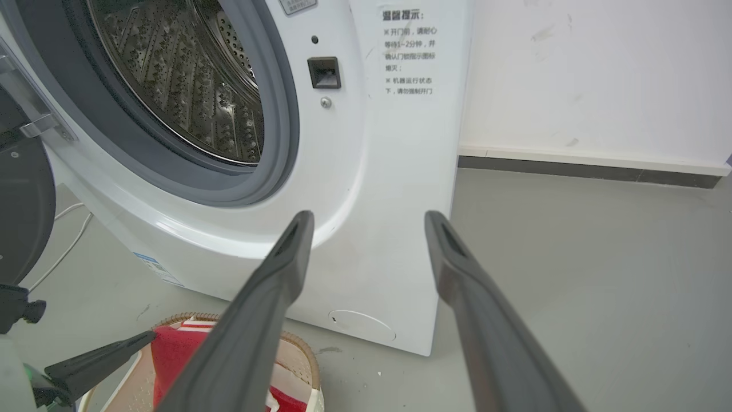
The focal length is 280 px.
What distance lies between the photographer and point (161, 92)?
53.3cm

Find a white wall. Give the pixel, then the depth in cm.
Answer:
(572, 74), 64.0 cm

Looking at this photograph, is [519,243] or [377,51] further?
[519,243]

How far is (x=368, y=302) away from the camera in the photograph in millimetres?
392

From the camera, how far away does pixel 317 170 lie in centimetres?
27.7

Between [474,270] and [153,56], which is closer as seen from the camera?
[474,270]

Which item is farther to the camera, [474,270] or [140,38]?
[140,38]

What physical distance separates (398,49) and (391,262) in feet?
0.70

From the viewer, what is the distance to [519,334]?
0.204ft

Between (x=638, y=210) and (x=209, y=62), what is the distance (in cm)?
110.5

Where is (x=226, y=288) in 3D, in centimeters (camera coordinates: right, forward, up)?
(-26.4, 53.6, -16.7)

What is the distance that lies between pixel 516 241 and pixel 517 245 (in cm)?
1.4

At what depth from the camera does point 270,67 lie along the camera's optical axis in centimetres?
21.5

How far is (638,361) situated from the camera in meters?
0.44

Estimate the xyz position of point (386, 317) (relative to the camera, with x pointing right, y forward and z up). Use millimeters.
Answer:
(34, 409, -169)

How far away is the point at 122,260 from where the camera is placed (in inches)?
30.08

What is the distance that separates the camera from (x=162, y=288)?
676mm

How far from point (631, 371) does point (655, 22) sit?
2.203 feet
